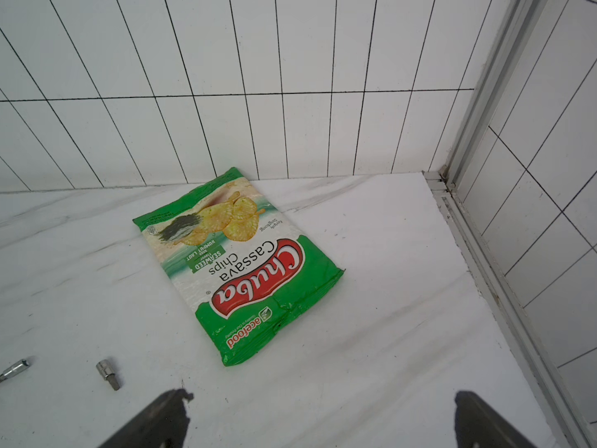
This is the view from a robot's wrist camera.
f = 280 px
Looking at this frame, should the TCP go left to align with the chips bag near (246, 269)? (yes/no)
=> yes
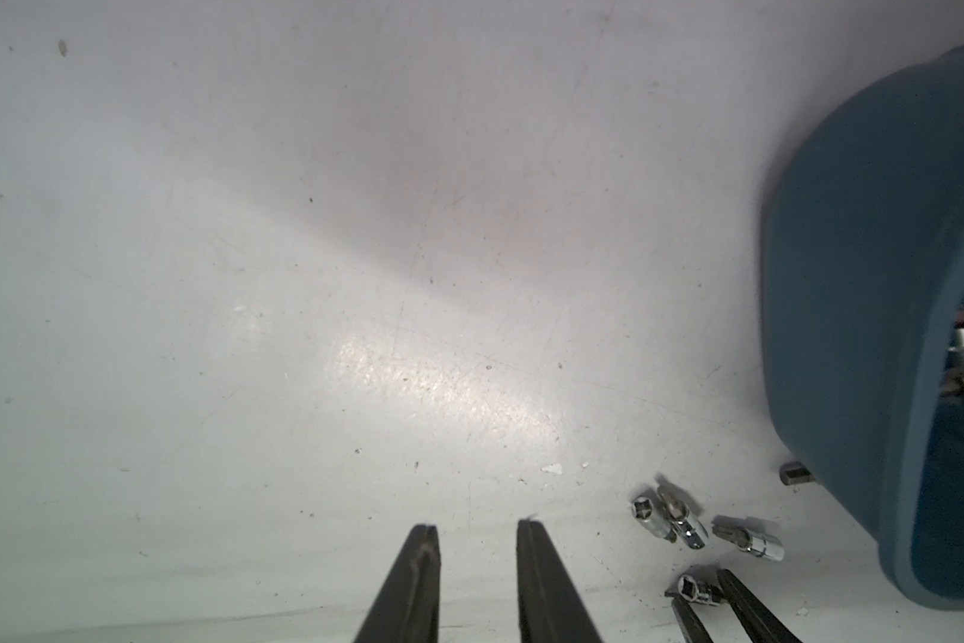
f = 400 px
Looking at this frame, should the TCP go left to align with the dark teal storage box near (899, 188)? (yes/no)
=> no
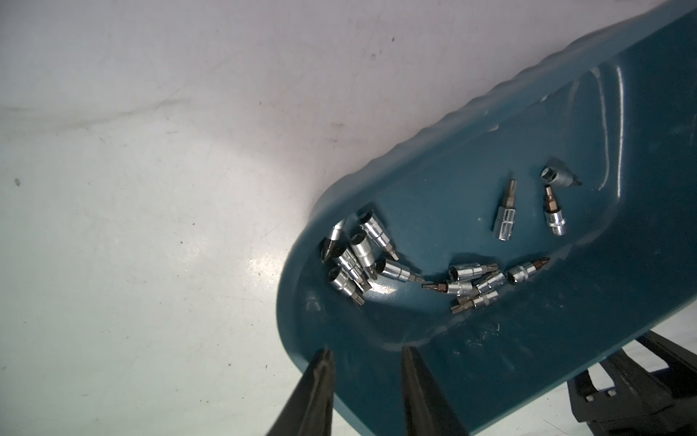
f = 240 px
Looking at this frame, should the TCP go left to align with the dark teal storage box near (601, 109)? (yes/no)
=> no
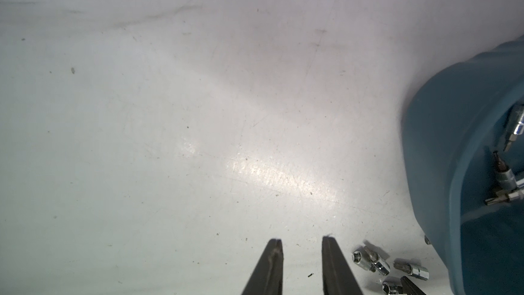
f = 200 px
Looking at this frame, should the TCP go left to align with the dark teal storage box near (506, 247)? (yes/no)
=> no
